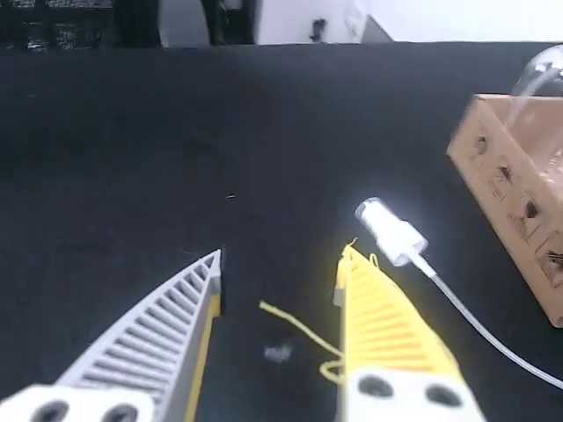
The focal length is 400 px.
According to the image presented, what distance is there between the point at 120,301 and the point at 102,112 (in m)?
0.17

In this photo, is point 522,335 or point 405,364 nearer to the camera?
point 405,364

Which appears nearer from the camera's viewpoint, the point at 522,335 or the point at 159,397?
the point at 159,397

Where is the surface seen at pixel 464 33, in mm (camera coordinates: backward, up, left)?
(-799, 342, -385)

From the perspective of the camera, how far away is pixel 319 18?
4.346 feet

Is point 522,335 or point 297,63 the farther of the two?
point 297,63

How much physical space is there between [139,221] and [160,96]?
137 mm

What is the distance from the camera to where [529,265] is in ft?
0.77

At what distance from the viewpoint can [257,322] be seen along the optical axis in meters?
0.20

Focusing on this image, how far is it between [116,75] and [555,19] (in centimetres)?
67.0

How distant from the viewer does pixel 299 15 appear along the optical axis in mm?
1323

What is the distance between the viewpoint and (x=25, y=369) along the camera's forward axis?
174 millimetres

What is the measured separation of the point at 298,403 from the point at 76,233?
150 millimetres

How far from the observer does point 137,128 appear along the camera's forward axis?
295 millimetres

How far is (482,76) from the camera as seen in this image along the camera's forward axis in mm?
408

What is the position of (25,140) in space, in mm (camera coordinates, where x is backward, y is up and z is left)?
(-275, 45, 168)

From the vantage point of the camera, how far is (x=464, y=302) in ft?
0.74

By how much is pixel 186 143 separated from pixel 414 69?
25.5cm

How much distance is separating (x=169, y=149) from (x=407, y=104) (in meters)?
0.21

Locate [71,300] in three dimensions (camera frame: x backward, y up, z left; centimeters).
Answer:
(-19.9, -4.7, 9.9)

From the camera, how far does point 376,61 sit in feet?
1.35

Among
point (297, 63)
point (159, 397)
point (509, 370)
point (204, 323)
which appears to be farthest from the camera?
point (297, 63)

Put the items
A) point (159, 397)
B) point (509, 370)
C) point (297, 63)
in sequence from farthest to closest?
1. point (297, 63)
2. point (509, 370)
3. point (159, 397)
